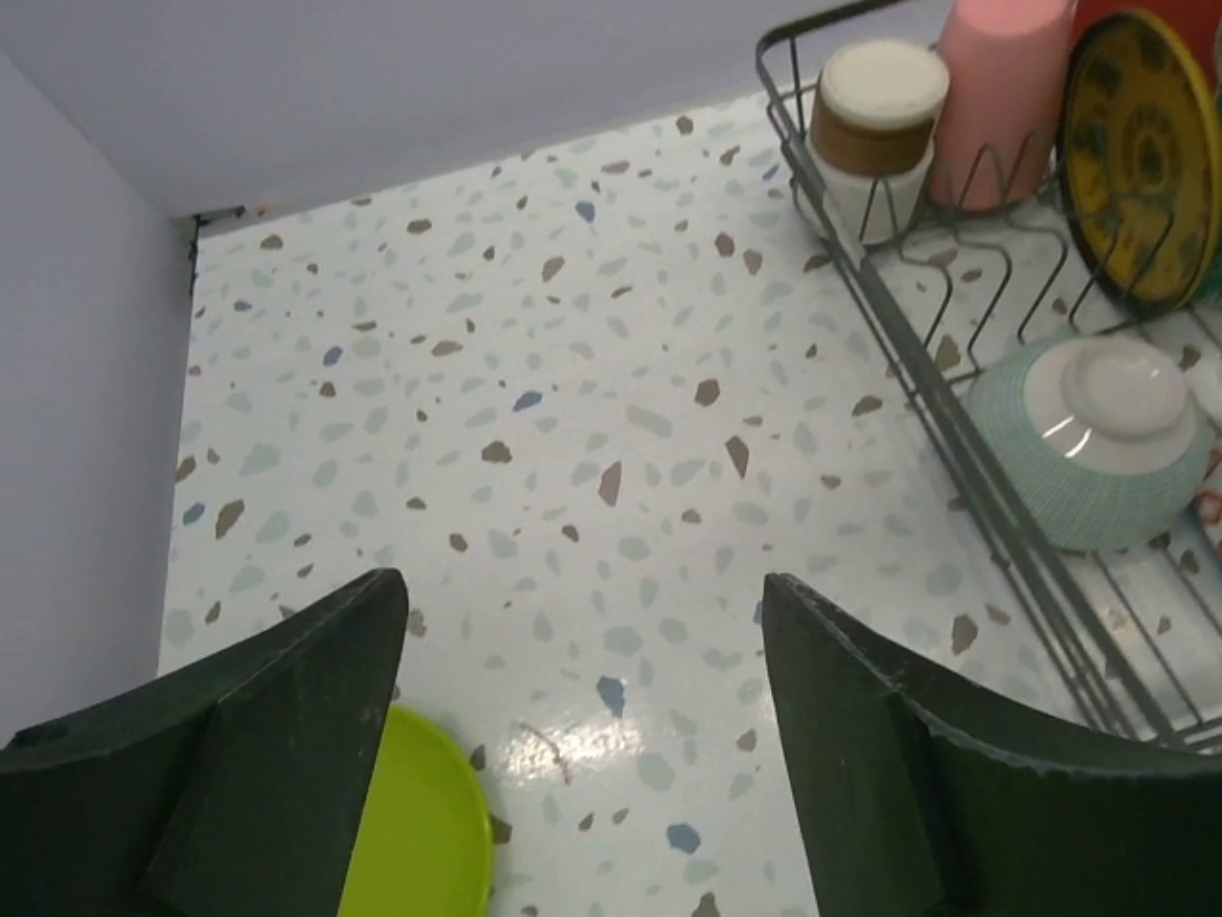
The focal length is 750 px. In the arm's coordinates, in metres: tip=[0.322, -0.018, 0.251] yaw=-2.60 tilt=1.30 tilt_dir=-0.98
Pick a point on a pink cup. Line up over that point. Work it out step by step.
Pink cup: pixel (1003, 48)
Where the gripper would land: (695, 727)
Gap right in the picture ≈ 0.180 m
Gap up in the picture ≈ 0.303 m
Picture right, in the arm's axes = (cos(yaw), sin(yaw)) = (cos(-2.60), sin(-2.60)) = (-0.857, -0.516)
Picture up, in the arm's axes = (-sin(yaw), cos(yaw)) = (0.516, -0.857)
Move = gap right × picture right + gap up × picture up = 0.180 × (-0.857, -0.516) + 0.303 × (0.516, -0.857) = (0.002, -0.353) m
New position = tip + move = (0.322, -0.018) + (0.002, -0.353) = (0.324, -0.371) m
Distance to move = √(0.002² + (-0.353)²) = 0.353 m
Lined up before the move (within 0.02 m)? 0.353 ≥ 0.02, so no
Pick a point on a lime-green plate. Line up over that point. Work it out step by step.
Lime-green plate: pixel (422, 854)
Where the gripper would land: (695, 727)
Gap right in the picture ≈ -0.133 m
Gap up in the picture ≈ -0.056 m
Picture right, in the arm's axes = (cos(yaw), sin(yaw)) = (cos(-2.60), sin(-2.60)) = (-0.857, -0.516)
Picture up, in the arm's axes = (-sin(yaw), cos(yaw)) = (0.516, -0.857)
Move = gap right × picture right + gap up × picture up = -0.133 × (-0.857, -0.516) + (-0.056) × (0.516, -0.857) = (0.085, 0.117) m
New position = tip + move = (0.322, -0.018) + (0.085, 0.117) = (0.407, 0.099) m
Distance to move = √(0.085² + 0.117²) = 0.145 m
Lined up before the move (within 0.02 m)? 0.145 ≥ 0.02, so no
